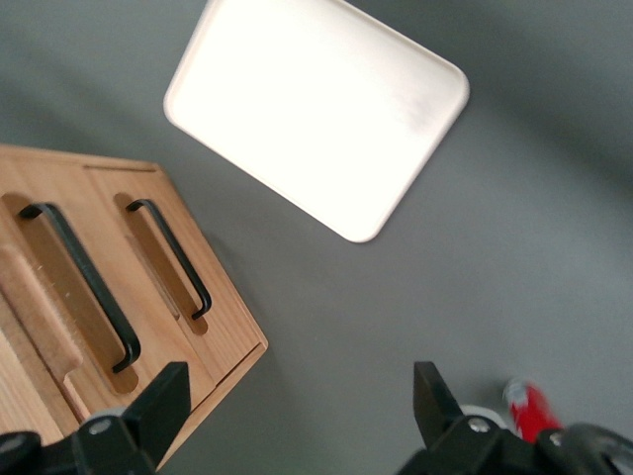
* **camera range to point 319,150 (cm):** 54.9
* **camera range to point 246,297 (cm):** 60.8
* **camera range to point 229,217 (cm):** 59.6
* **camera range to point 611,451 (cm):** 8.3
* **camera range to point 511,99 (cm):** 48.7
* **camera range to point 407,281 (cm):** 54.8
